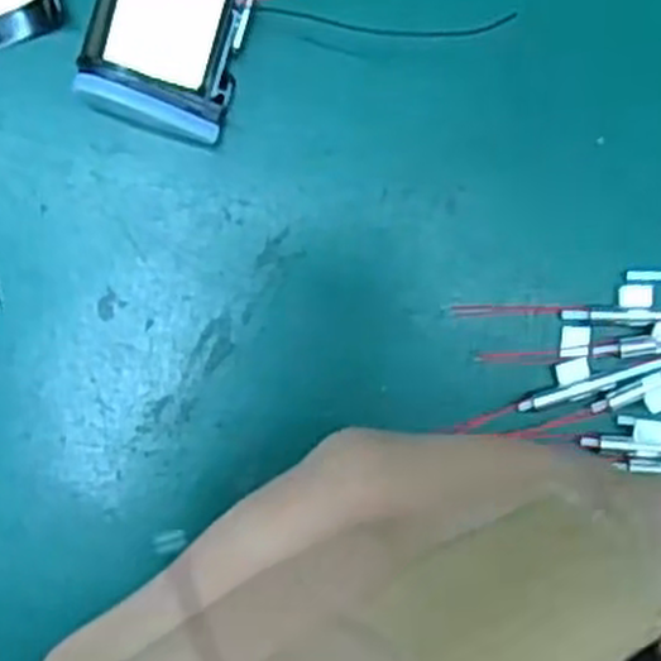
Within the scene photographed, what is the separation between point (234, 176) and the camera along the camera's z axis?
0.865 ft

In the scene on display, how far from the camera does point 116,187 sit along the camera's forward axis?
26.1cm

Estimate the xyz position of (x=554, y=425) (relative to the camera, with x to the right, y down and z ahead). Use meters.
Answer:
(0.060, 0.025, 0.268)

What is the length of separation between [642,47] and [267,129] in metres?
0.102

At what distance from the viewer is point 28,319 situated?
26.0cm

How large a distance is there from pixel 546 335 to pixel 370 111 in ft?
0.246

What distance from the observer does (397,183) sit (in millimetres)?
267

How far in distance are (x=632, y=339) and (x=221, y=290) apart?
110 millimetres

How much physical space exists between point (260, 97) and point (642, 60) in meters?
0.101

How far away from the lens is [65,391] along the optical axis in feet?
0.850

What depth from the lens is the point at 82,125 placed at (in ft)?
0.855

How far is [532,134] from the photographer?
0.270 metres

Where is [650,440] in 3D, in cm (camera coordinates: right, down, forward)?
(8.5, 2.9, 26.7)

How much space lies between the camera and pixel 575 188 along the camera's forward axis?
10.62 inches

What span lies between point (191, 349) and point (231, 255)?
2.6cm

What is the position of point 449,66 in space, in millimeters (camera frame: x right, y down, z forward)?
(31, -69, 268)

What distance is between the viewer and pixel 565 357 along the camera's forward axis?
26.9 centimetres

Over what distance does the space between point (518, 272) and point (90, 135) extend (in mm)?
116
